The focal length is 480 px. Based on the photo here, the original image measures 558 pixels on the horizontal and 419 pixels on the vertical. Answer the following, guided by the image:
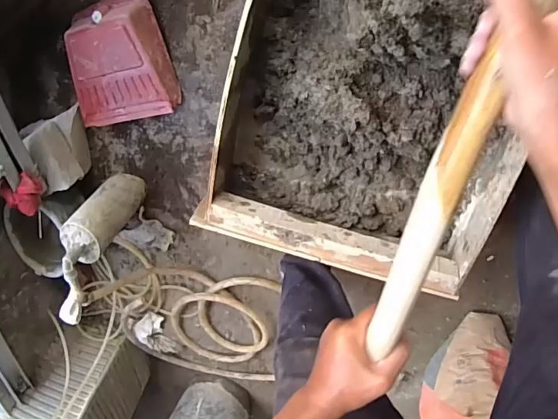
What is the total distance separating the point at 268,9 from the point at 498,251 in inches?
30.82

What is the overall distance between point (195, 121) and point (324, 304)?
512mm

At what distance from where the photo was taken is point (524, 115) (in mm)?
278

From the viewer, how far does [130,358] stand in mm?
1489

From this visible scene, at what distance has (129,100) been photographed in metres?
1.055

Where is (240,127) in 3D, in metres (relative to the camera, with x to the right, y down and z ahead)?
(-0.074, -0.148, 0.859)

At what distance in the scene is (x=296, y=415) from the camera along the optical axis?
17.98 inches

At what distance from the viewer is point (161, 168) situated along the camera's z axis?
1.179 m

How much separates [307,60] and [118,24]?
0.474m

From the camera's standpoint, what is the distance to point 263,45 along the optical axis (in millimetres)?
767

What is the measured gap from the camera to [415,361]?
132.9cm

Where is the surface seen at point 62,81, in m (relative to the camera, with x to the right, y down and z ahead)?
(-0.581, -0.318, 1.116)

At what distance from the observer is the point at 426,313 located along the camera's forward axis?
1.237 m

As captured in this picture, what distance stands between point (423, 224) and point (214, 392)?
134.7cm

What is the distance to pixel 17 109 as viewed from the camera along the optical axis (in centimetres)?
117.2

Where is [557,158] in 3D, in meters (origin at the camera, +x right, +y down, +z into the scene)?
(0.184, -0.035, 0.276)
